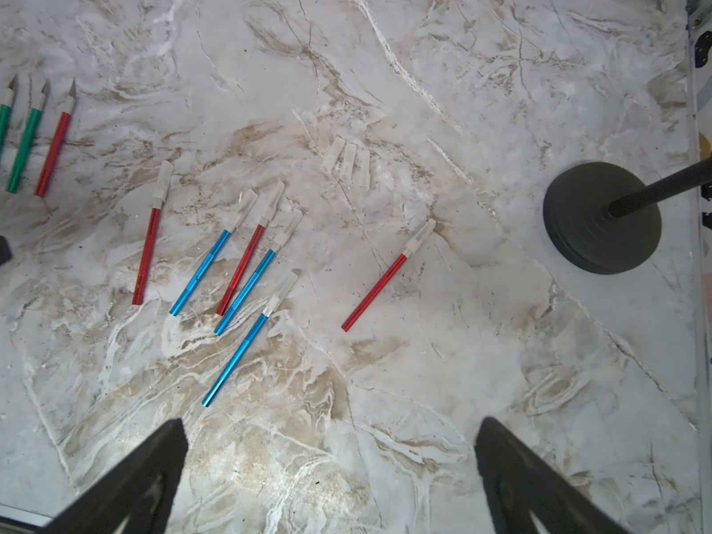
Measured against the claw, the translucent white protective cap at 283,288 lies left.
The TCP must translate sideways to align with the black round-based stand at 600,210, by 27.6 centimeters right.
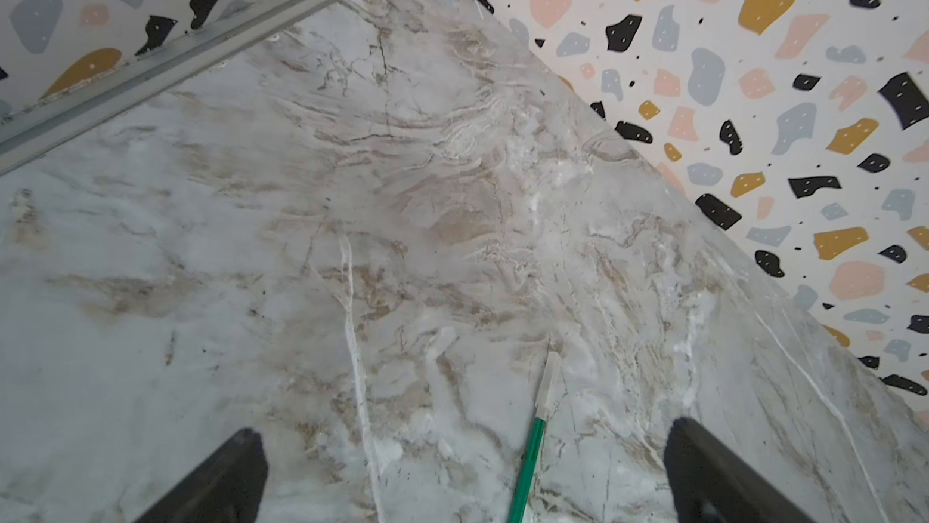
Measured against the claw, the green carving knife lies right.
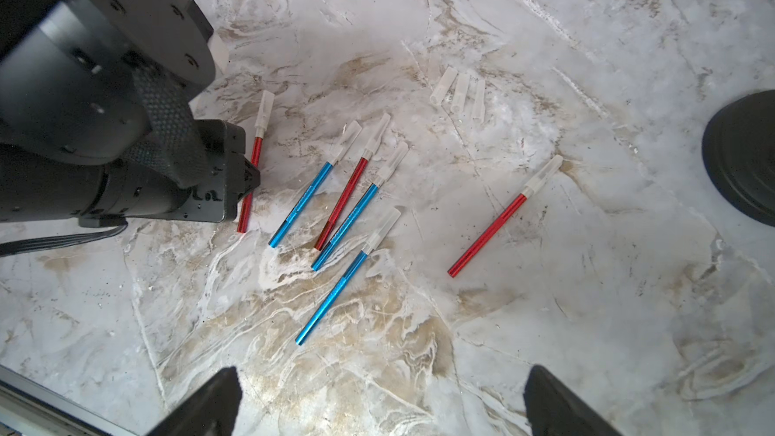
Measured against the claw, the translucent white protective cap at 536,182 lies right.
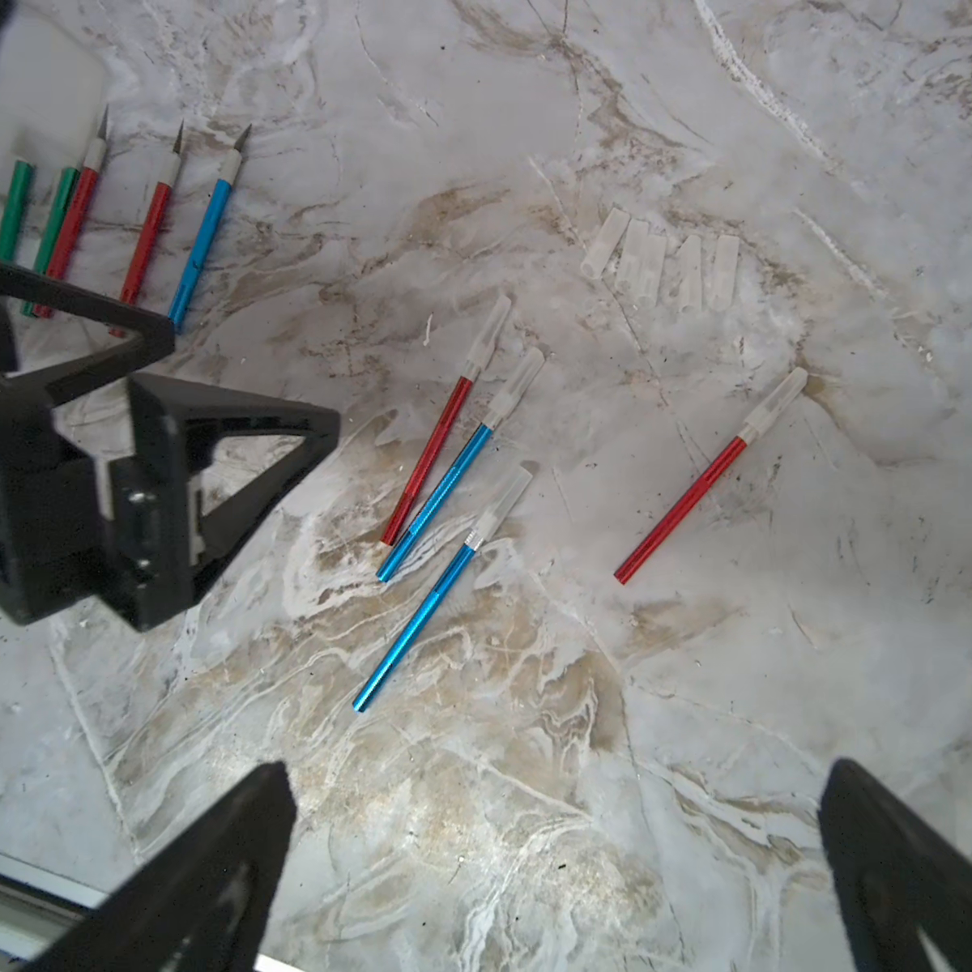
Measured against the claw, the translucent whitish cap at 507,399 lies left.
